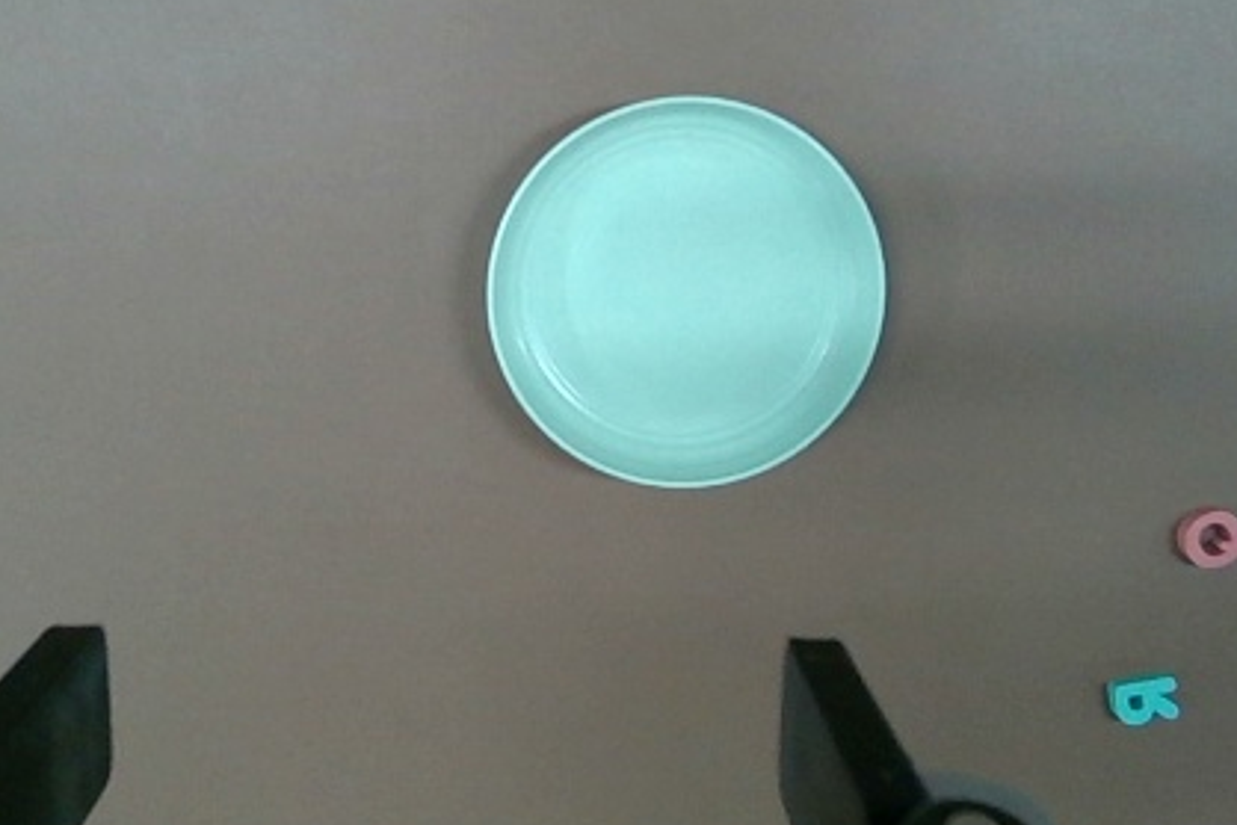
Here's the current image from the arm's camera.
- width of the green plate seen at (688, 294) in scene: 20.0 cm
